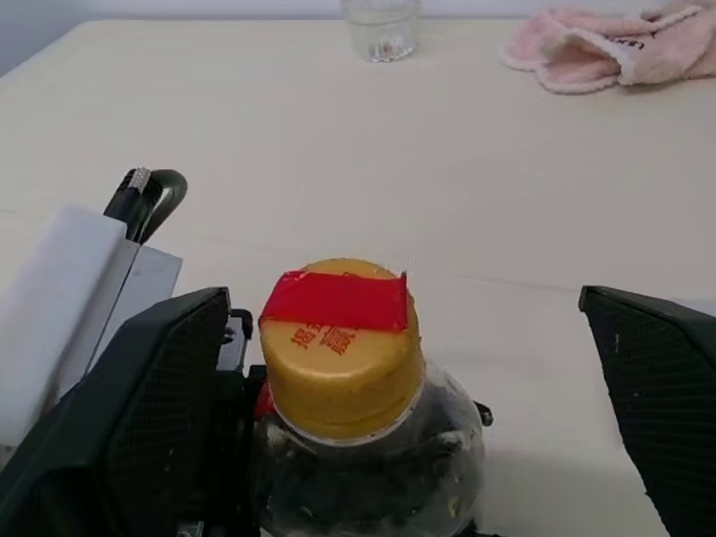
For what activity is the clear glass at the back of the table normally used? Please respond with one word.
Drinking
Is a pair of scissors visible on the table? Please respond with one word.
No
Which of the spot at (x=680, y=100) or the spot at (x=371, y=468) is the shorter distance from the camera?
the spot at (x=371, y=468)
how far away is the spot at (x=630, y=296) from the camera in this shot
Measure in cm.
9.1 cm
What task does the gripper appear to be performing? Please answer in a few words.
Reaching to grasp a capped bottle
please estimate depth for the yellow cap @ (x=339, y=349)
Measure in cm.
9.6 cm
